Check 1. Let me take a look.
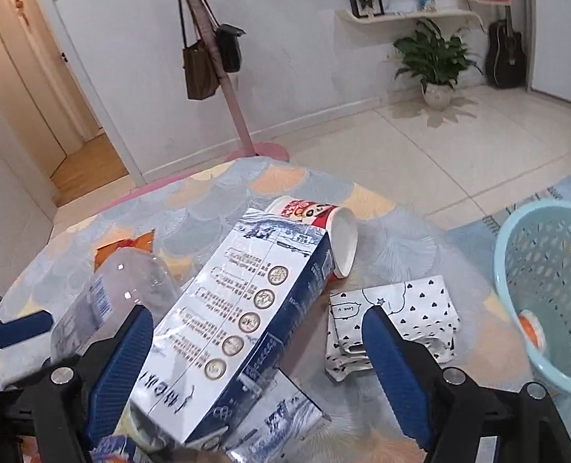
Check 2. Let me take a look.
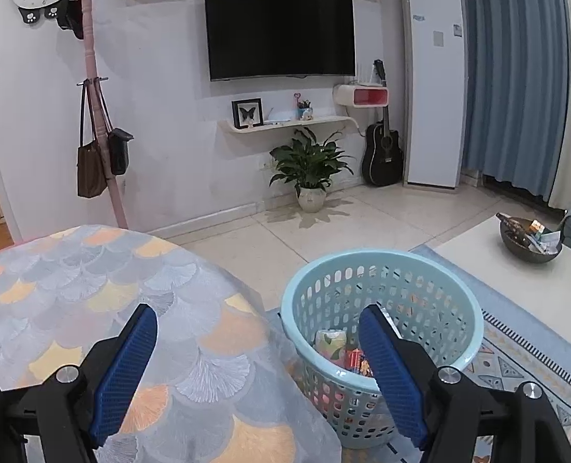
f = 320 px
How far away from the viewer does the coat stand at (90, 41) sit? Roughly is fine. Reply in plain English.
The distance from the camera to the coat stand at (90, 41) is 104 cm.
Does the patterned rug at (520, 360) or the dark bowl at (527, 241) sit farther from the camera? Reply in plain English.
Comparing the dark bowl at (527, 241) and the patterned rug at (520, 360), the more distant object is the dark bowl.
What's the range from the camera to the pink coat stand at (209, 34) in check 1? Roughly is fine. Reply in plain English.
Seen from the camera, the pink coat stand at (209, 34) in check 1 lies at a depth of 109 cm.
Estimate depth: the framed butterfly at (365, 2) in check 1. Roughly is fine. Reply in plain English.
The camera sees the framed butterfly at (365, 2) in check 1 at a depth of 133 cm.
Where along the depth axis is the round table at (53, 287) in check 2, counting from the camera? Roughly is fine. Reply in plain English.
The round table at (53, 287) in check 2 appears at a camera distance of 29 cm.
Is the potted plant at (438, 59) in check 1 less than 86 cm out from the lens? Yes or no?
No
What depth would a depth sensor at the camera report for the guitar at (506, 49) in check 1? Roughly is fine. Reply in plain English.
From where the picture was taken, the guitar at (506, 49) in check 1 is about 156 cm away.
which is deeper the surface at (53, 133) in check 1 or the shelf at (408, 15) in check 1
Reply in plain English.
Ranking the surface at (53, 133) in check 1 and the shelf at (408, 15) in check 1 by depth, the farther comes out as the surface at (53, 133) in check 1.
